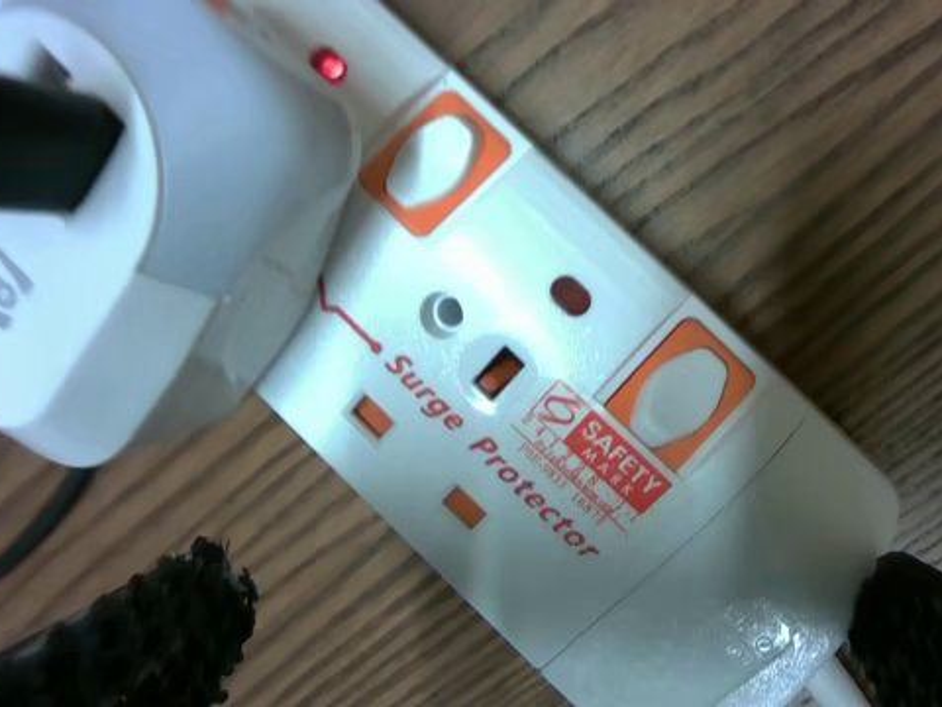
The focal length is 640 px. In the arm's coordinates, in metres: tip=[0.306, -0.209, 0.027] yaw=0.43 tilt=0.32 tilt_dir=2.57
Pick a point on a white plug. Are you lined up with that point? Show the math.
White plug: at (99, 234)
Going straight down, the gripper lands at: (571, 553)
Gap right in the picture ≈ -0.053 m
Gap up in the picture ≈ 0.051 m
Picture right, in the arm's axes = (cos(yaw), sin(yaw)) = (cos(0.43), sin(0.43)) = (0.909, 0.417)
Picture up, in the arm's axes = (-sin(yaw), cos(yaw)) = (-0.417, 0.909)
Move = gap right × picture right + gap up × picture up = -0.053 × (0.909, 0.417) + 0.051 × (-0.417, 0.909) = (-0.069, 0.024) m
New position = tip + move = (0.306, -0.209) + (-0.069, 0.024) = (0.237, -0.185) m
Length of the move = √((-0.069)² + 0.024²) = 0.073 m
Lined up (within 0.02 m)? 0.073 ≥ 0.02, so no
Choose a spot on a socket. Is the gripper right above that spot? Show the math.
Socket: at (526, 472)
Going straight down, the gripper lands at: (571, 553)
Gap right in the picture ≈ -0.008 m
Gap up in the picture ≈ 0.013 m
Picture right, in the arm's axes = (cos(yaw), sin(yaw)) = (cos(0.43), sin(0.43)) = (0.909, 0.417)
Picture up, in the arm's axes = (-sin(yaw), cos(yaw)) = (-0.417, 0.909)
Move = gap right × picture right + gap up × picture up = -0.008 × (0.909, 0.417) + 0.013 × (-0.417, 0.909) = (-0.013, 0.008) m
New position = tip + move = (0.306, -0.209) + (-0.013, 0.008) = (0.293, -0.201) m
Length of the move = √((-0.013)² + 0.008²) = 0.015 m
Lined up (within 0.02 m)? 0.015 < 0.02, so yes
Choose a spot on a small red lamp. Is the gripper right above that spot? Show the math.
Small red lamp: at (332, 63)
Going straight down, the gripper lands at: (571, 553)
Gap right in the picture ≈ -0.041 m
Gap up in the picture ≈ 0.079 m
Picture right, in the arm's axes = (cos(yaw), sin(yaw)) = (cos(0.43), sin(0.43)) = (0.909, 0.417)
Picture up, in the arm's axes = (-sin(yaw), cos(yaw)) = (-0.417, 0.909)
Move = gap right × picture right + gap up × picture up = -0.041 × (0.909, 0.417) + 0.079 × (-0.417, 0.909) = (-0.070, 0.055) m
New position = tip + move = (0.306, -0.209) + (-0.070, 0.055) = (0.236, -0.154) m
Length of the move = √((-0.070)² + 0.055²) = 0.089 m
Lined up (within 0.02 m)? 0.089 ≥ 0.02, so no
